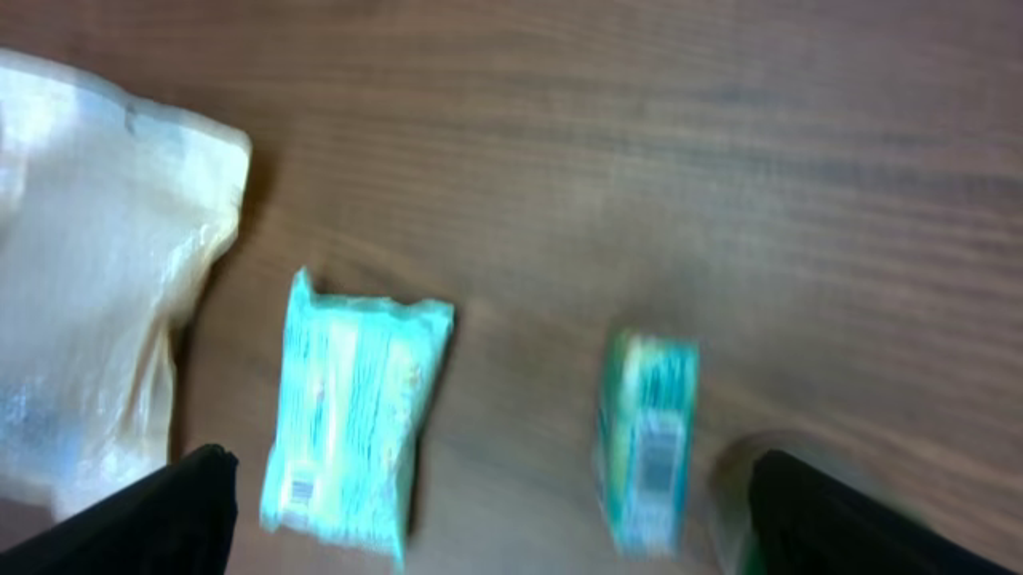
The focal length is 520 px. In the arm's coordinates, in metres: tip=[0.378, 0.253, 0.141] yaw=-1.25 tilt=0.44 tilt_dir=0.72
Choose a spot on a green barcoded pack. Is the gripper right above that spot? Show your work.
Green barcoded pack: at (648, 390)
Where the gripper would land: (566, 353)
Gap right in the picture: about 0.032 m
Gap up in the picture: about -0.004 m
Picture right, in the arm's axes = (cos(yaw), sin(yaw)) = (cos(-1.25), sin(-1.25)) = (0.315, -0.949)
Picture up, in the arm's axes = (-sin(yaw), cos(yaw)) = (0.949, 0.315)
Move = gap right * picture right + gap up * picture up = 0.032 * (0.315, -0.949) + (-0.004) * (0.949, 0.315) = (0.006, -0.032) m
Goal = tip + move = (0.378, 0.253) + (0.006, -0.032) = (0.384, 0.221) m
Distance to move = sqrt(0.006^2 + (-0.032)^2) = 0.033 m
Lined up (within 0.02 m)? 0.033 >= 0.02, so no
